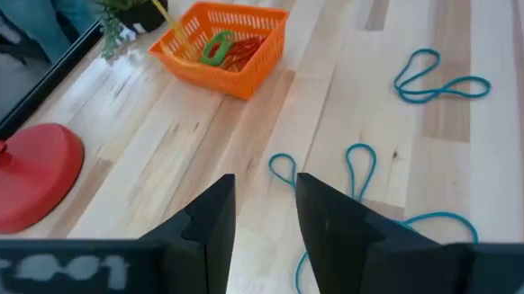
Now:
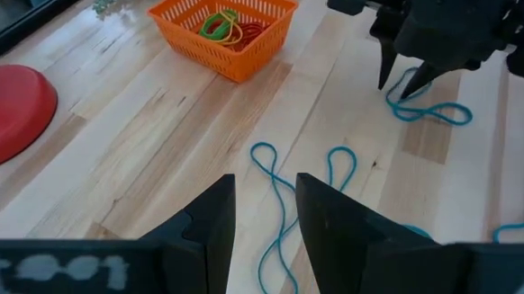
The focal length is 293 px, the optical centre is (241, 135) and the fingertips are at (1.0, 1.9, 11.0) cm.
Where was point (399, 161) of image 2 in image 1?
[420, 147]
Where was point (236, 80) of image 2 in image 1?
[243, 97]
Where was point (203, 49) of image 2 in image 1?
[206, 75]
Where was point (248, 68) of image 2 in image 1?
[252, 84]
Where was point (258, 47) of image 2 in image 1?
[258, 61]
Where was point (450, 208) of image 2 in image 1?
[483, 187]
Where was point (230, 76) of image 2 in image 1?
[237, 95]
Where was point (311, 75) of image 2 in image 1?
[315, 78]
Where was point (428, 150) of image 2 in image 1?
[448, 130]
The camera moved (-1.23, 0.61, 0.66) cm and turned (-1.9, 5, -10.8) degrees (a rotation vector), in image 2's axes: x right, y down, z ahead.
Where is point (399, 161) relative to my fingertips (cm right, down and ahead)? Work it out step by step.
Match in image 1: (420, 147)
Lens distortion: small
With the camera's turn undone = (420, 147) rotated by (1.9, -5, 10.8) degrees = (382, 166)
Shift in x = 382 - 399 = -17 px
Pixels from centre = 382 - 241 = 141 px
Depth = (focal length * move right - pixels from centre * move ahead) / shift = (293 * (-1.23) - 141 * 0.66) / (-17) = (-360.39 - 93.06) / (-17) = -453.45 / (-17) = 26.7 cm
Right of the camera ~ 14.6 cm
Down from the camera ~ 2.3 cm
From the fingertips = (right, down, depth) - fingertips = (14.6, 2.3, 26.7) - (1.0, 1.9, 11.0) = (13.6, 0.4, 15.7) cm
Between the fingers? no
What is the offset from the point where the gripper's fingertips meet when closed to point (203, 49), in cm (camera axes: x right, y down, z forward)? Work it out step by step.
Match in image 1: (206, 75)
Lens distortion: small
With the camera's turn undone = (206, 75) rotated by (1.9, -5, 10.8) degrees = (193, 56)
Shift in x = 193 - 203 = -10 px
Pixels from centre = 193 - 241 = -48 px
Depth = (focal length * move right - pixels from centre * move ahead) / shift = (293 * (-1.23) - (-48) * 0.66) / (-10) = (-360.39 - (-31.68)) / (-10) = -328.71 / (-10) = 32.9 cm
Right of the camera ~ -4.3 cm
Down from the camera ~ -9.8 cm
From the fingertips = (right, down, depth) - fingertips = (-4.3, -9.8, 32.9) - (1.0, 1.9, 11.0) = (-5.3, -11.7, 21.9) cm
Between the fingers? no
